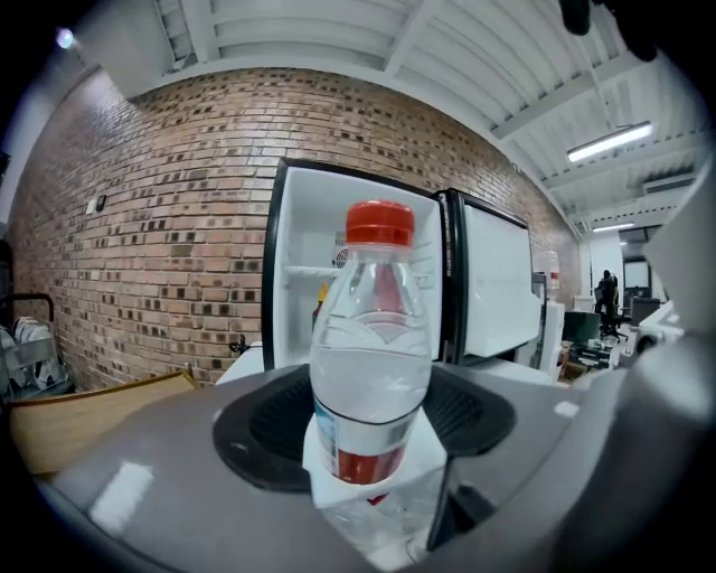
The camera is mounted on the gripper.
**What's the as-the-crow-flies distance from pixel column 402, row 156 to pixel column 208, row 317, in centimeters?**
125.9 cm

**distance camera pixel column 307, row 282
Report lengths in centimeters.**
48.8 cm

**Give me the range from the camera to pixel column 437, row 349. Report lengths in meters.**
0.397 m

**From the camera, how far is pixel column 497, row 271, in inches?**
16.1 in

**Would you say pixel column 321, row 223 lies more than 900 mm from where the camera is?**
no

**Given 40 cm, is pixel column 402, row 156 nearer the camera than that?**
no

